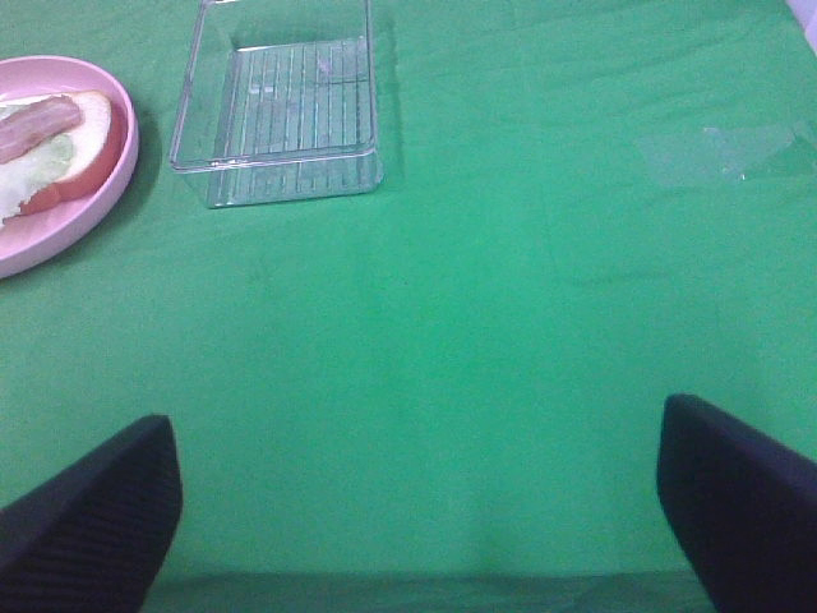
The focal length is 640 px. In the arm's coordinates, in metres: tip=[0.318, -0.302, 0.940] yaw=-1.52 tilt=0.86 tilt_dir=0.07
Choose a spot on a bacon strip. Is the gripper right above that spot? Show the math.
Bacon strip: at (52, 115)
Spot straight below the gripper: (406, 560)
Error right in the picture ~ -0.247 m
Error up in the picture ~ 0.290 m
Picture right, in the arm's axes = (cos(yaw), sin(yaw)) = (cos(-1.52), sin(-1.52)) = (0.051, -0.999)
Picture up, in the arm's axes = (-sin(yaw), cos(yaw)) = (0.999, 0.051)
Move = error right * picture right + error up * picture up = -0.247 * (0.051, -0.999) + 0.290 * (0.999, 0.051) = (0.277, 0.262) m
New position = tip + move = (0.318, -0.302) + (0.277, 0.262) = (0.595, -0.040) m
Distance to move = sqrt(0.277**2 + 0.262**2) = 0.381 m
Lined up (within 0.02 m)? 0.381 >= 0.02, so no
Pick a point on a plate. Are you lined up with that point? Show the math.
Plate: at (32, 239)
Spot straight below the gripper: (406, 560)
Error right in the picture ~ -0.245 m
Error up in the picture ~ 0.198 m
Picture right, in the arm's axes = (cos(yaw), sin(yaw)) = (cos(-1.52), sin(-1.52)) = (0.051, -0.999)
Picture up, in the arm's axes = (-sin(yaw), cos(yaw)) = (0.999, 0.051)
Move = error right * picture right + error up * picture up = -0.245 * (0.051, -0.999) + 0.198 * (0.999, 0.051) = (0.185, 0.255) m
New position = tip + move = (0.318, -0.302) + (0.185, 0.255) = (0.503, -0.047) m
Distance to move = sqrt(0.185**2 + 0.255**2) = 0.315 m
Lined up (within 0.02 m)? 0.315 >= 0.02, so no
